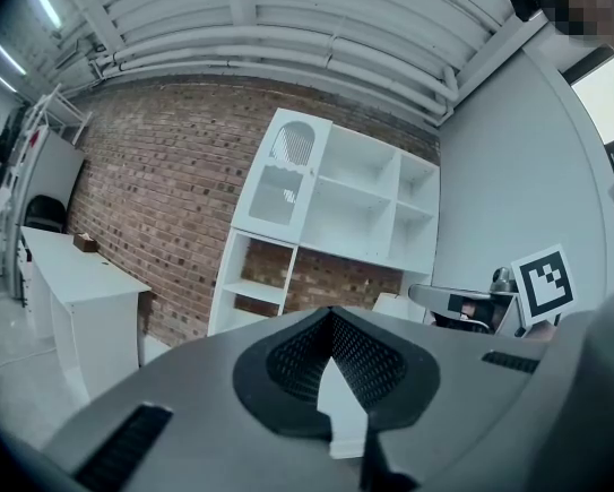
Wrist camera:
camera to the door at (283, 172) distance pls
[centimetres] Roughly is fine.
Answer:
72
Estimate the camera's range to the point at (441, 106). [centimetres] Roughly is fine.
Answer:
83
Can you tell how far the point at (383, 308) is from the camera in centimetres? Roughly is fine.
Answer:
75
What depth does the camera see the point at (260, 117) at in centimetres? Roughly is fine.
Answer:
104
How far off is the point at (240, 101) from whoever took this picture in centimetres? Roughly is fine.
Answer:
104
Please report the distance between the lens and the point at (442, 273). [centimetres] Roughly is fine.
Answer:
105
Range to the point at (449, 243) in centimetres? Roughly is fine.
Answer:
103
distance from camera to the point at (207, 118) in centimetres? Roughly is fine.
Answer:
101
